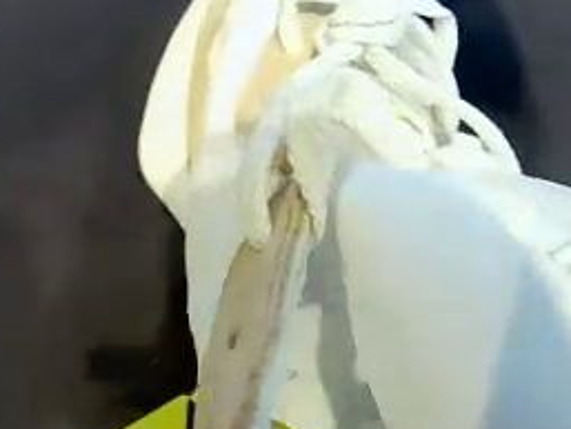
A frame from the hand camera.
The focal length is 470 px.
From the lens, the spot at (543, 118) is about 23 centimeters away.
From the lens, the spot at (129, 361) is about 19 centimeters away.
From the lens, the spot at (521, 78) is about 24 centimeters away.
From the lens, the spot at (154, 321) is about 20 centimeters away.
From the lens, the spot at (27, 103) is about 21 centimeters away.
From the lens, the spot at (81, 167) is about 21 centimeters away.
